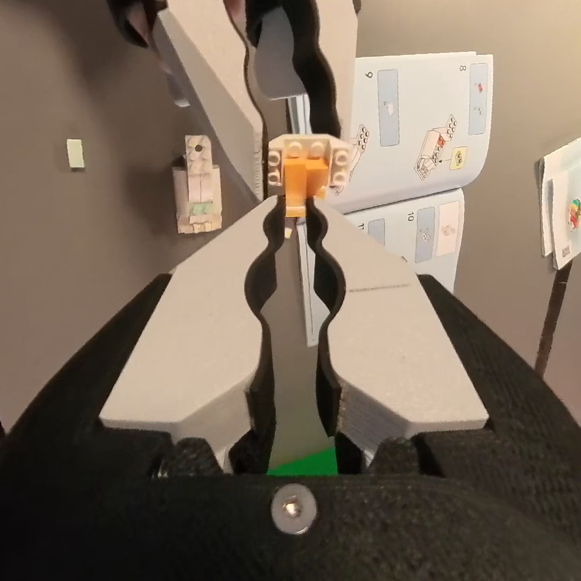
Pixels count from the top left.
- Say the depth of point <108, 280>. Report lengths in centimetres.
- 29.0 cm
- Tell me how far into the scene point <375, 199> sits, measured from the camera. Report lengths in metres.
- 0.324 m
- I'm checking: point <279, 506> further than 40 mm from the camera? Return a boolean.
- True
